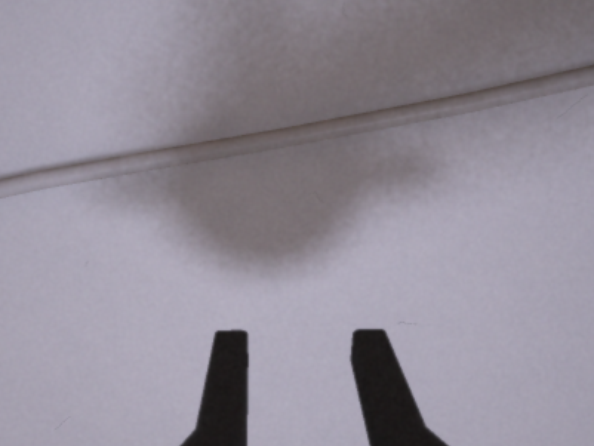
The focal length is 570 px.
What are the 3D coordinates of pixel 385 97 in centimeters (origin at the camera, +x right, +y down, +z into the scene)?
(2.9, -4.1, 18.9)

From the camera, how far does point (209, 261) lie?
21.0 centimetres

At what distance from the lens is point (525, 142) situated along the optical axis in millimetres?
200

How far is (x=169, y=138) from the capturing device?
18.8 centimetres

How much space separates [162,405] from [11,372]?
0.06 m

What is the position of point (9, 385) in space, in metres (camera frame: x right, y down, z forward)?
(-0.120, 0.068, 0.227)

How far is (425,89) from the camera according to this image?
18.9 cm

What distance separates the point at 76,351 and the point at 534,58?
198 mm

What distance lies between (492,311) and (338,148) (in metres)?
0.10

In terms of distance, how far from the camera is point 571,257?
0.22m

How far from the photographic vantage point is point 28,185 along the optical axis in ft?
0.60

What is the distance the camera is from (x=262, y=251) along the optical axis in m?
0.21

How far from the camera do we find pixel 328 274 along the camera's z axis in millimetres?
217

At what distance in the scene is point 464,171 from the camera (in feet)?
0.67

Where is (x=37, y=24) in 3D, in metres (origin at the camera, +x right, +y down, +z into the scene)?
(-0.079, -0.061, 0.168)
